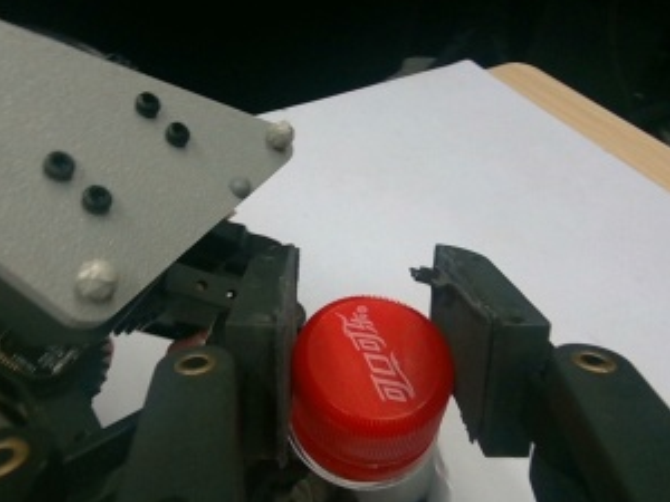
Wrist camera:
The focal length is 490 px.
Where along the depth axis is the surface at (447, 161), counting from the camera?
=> 44 centimetres
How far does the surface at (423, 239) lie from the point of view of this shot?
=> 37 centimetres
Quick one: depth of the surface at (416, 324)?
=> 11 centimetres
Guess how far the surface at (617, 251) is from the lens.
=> 37 centimetres
